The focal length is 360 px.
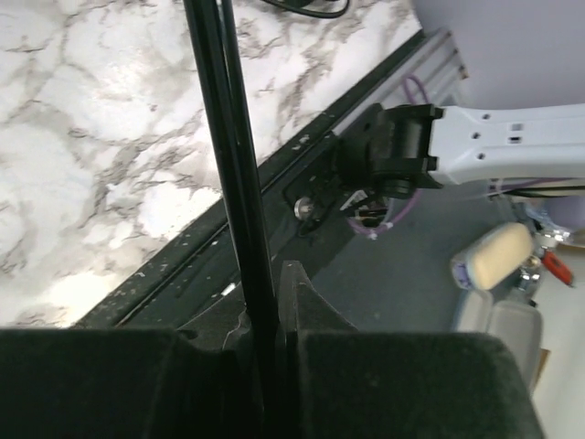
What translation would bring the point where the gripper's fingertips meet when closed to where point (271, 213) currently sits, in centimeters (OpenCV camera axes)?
(-2.0, -3.1, 26.2)

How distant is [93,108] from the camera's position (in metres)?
0.308

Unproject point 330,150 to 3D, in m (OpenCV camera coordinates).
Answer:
(0.044, -0.092, 0.448)

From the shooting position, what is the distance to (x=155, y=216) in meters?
0.340

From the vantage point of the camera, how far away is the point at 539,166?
279 mm

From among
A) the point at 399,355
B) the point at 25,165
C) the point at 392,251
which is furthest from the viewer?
the point at 392,251

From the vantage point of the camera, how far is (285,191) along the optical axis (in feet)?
1.364

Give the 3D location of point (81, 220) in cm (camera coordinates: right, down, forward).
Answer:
(-18.4, -0.3, 30.7)

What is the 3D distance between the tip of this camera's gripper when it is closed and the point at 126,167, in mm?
239

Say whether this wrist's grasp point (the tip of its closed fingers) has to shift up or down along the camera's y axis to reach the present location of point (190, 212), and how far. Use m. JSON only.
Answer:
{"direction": "up", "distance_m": 0.030}

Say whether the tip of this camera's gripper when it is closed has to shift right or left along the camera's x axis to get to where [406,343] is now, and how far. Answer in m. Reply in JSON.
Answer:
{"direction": "right", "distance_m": 0.017}

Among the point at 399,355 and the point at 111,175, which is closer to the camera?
the point at 399,355

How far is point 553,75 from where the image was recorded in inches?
20.29

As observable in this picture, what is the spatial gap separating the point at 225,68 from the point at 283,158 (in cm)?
36.1

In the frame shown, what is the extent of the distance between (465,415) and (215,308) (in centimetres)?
7.2

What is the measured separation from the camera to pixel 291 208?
16.68 inches

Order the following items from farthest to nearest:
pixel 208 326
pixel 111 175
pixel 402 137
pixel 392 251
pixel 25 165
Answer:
pixel 392 251 > pixel 402 137 > pixel 111 175 > pixel 25 165 > pixel 208 326

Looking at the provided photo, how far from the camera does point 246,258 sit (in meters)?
0.079

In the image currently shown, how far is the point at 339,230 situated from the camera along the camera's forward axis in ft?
1.528

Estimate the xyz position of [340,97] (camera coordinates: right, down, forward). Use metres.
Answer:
(0.059, -0.163, 0.460)

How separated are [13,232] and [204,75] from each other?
30.5 cm

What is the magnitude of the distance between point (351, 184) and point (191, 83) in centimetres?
21.2

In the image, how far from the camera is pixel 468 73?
592 millimetres

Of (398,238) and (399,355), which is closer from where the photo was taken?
(399,355)

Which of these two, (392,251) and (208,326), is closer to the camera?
(208,326)

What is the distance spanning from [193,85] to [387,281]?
363 millimetres

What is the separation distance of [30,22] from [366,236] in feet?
1.359
